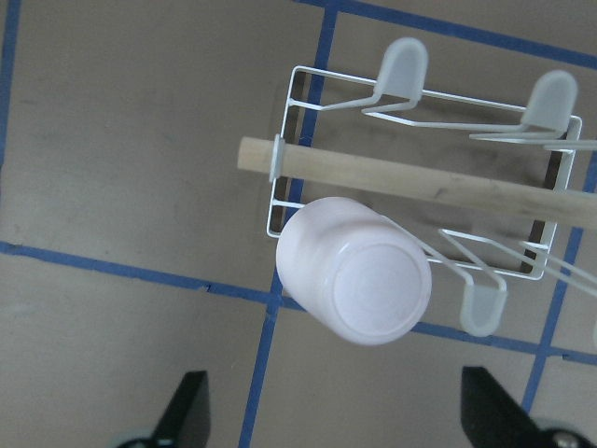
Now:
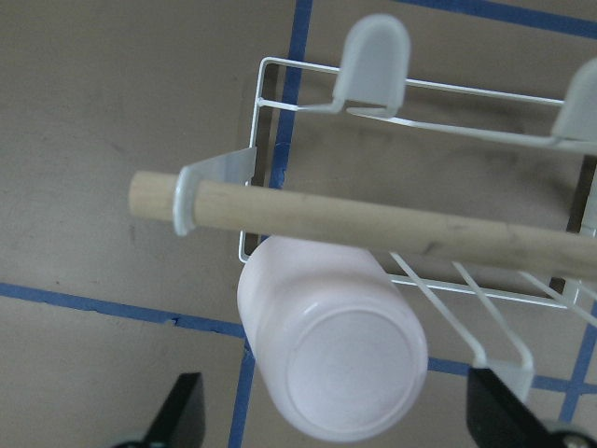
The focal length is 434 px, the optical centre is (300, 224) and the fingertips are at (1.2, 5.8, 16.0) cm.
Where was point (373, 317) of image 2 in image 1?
[395, 250]
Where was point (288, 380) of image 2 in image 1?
[334, 295]
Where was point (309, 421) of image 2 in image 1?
[347, 325]
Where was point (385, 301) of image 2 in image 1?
[403, 239]
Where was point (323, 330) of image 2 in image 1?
[359, 258]
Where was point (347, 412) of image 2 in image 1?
[374, 319]
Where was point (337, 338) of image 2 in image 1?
[368, 265]
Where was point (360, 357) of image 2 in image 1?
[384, 279]
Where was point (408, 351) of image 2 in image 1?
[418, 276]
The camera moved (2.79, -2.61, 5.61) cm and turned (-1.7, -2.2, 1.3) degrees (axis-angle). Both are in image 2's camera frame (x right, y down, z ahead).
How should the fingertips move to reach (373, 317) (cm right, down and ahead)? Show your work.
Match in image 1: (395, 250)
Lens distortion: small
With the camera's turn undone = (395, 250) rotated by (1.7, 2.2, -1.3) degrees = (413, 235)
Disparity in y = 235 - 317 = -82 px
Pixels from centre = 235 - 224 = 11 px
Depth = (focal length * move down - pixels from centre * move ahead) / disparity = (434 * (-2.61) - 11 * 5.61) / (-82) = (-1132.74 - 61.71) / (-82) = -1194.45 / (-82) = 14.6 cm
Right of the camera = (x - centre x) * depth / focal length = (373 - 300) * 14.6 / 434 = 2.5 cm
Down from the camera = (y - centre y) * depth / focal length = (317 - 224) * 14.6 / 434 = 3.1 cm
From the fingertips = (right, down, depth) - fingertips = (2.5, 3.1, 14.6) - (1.2, 5.8, 16.0) = (1.3, -2.7, -1.4) cm
Between the fingers? no
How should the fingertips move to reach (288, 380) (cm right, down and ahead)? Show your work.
Match in image 1: (334, 295)
Lens distortion: small
With the camera's turn undone = (334, 295) rotated by (1.7, 2.2, -1.3) degrees = (352, 281)
Disparity in y = 281 - 380 = -99 px
Pixels from centre = 281 - 224 = 57 px
Depth = (focal length * move down - pixels from centre * move ahead) / disparity = (434 * (-2.61) - 57 * 5.61) / (-99) = (-1132.74 - 319.77) / (-99) = -1452.51 / (-99) = 14.7 cm
Right of the camera = (x - centre x) * depth / focal length = (288 - 300) * 14.7 / 434 = -0.4 cm
Down from the camera = (y - centre y) * depth / focal length = (380 - 224) * 14.7 / 434 = 5.3 cm
From the fingertips = (right, down, depth) - fingertips = (-0.4, 5.3, 14.7) - (1.2, 5.8, 16.0) = (-1.6, -0.5, -1.3) cm
Between the fingers? yes
